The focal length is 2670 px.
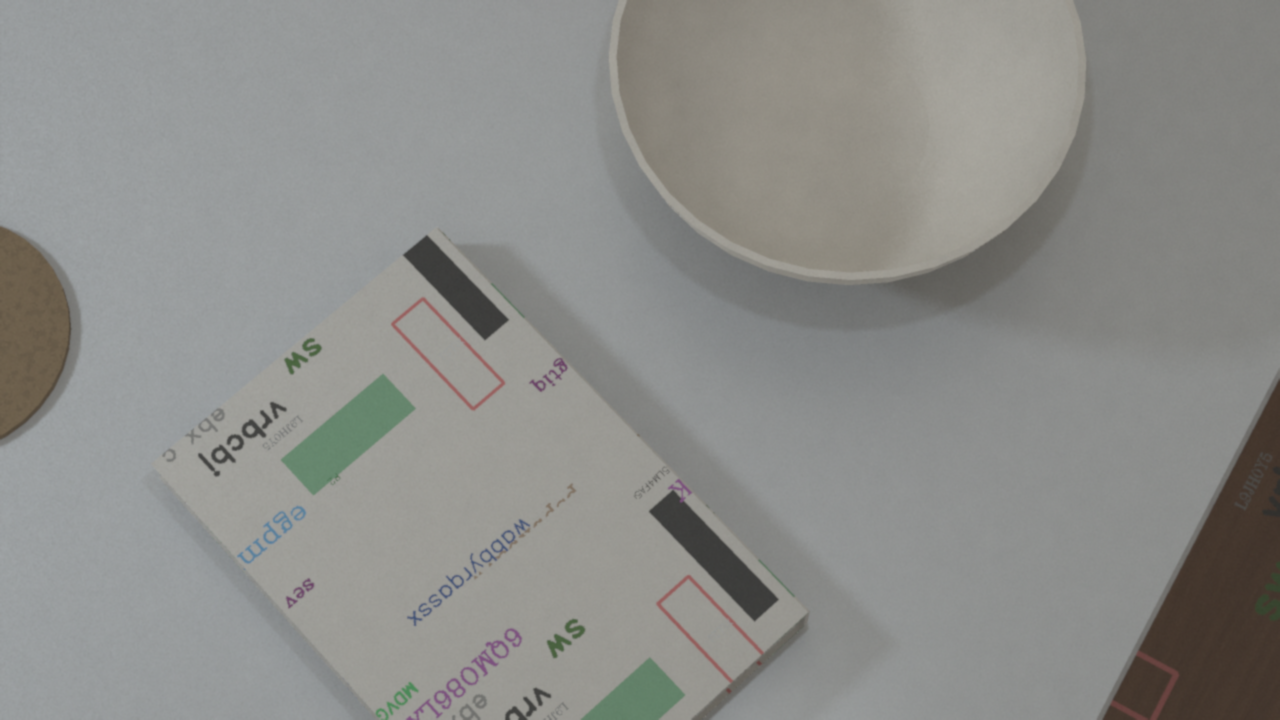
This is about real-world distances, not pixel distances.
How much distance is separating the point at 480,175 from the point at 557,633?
0.201 meters

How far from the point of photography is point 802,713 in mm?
1016

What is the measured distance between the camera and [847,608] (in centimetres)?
103.0

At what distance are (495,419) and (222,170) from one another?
0.536ft

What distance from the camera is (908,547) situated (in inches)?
40.88

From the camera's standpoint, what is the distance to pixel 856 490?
1046 mm

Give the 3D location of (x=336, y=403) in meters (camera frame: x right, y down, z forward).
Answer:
(-0.118, 0.017, 1.040)

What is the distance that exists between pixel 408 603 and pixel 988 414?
0.240 metres

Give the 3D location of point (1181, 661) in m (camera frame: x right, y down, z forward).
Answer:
(0.376, 0.209, 1.857)

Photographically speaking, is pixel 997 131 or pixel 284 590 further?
pixel 997 131

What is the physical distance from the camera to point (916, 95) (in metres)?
1.100

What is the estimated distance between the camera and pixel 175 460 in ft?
3.386

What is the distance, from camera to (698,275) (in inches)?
42.43

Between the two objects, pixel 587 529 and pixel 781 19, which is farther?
pixel 781 19

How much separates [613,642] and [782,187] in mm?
205

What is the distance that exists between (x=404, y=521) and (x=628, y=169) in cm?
17.8

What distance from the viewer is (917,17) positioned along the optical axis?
1.104 metres

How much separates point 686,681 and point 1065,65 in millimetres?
284

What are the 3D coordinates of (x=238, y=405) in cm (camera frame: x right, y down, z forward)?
(-15.6, 1.8, 104.0)

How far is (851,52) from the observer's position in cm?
110.7

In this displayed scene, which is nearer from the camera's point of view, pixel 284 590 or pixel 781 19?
pixel 284 590
